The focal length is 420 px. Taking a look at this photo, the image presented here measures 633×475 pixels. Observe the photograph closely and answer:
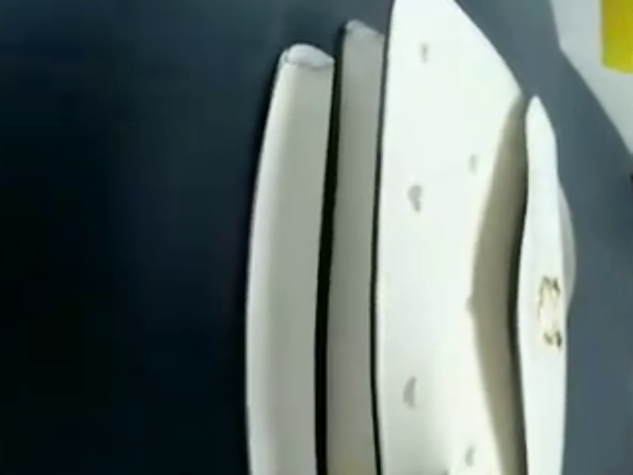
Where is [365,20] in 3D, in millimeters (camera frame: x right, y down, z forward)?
(17, -109, 189)

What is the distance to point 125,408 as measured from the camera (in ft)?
0.335

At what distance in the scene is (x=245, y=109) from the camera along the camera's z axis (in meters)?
0.143

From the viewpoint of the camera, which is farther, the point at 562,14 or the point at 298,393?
the point at 562,14

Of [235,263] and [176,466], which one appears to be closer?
[176,466]

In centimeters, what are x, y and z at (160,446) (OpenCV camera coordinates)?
(-4.8, 5.6, 10.5)

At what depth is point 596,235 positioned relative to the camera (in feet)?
1.175

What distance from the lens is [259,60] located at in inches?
5.88

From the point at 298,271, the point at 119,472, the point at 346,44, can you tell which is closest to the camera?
the point at 119,472

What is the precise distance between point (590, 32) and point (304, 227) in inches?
17.05

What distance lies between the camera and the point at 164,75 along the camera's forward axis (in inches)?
4.97

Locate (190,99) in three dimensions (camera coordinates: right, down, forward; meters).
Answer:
(-0.043, -0.047, 0.131)

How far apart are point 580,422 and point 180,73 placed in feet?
1.237

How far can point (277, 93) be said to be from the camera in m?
0.149

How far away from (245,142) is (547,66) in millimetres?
340

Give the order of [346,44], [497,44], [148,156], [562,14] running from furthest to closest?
1. [562,14]
2. [497,44]
3. [346,44]
4. [148,156]

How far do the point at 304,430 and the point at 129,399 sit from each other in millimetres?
60

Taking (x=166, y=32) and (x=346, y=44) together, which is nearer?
(x=166, y=32)

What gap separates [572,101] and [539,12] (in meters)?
0.109

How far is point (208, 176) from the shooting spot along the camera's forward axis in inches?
5.16

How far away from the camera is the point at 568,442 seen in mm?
262

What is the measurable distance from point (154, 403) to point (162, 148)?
0.074 metres

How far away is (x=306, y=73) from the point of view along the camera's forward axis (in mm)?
158
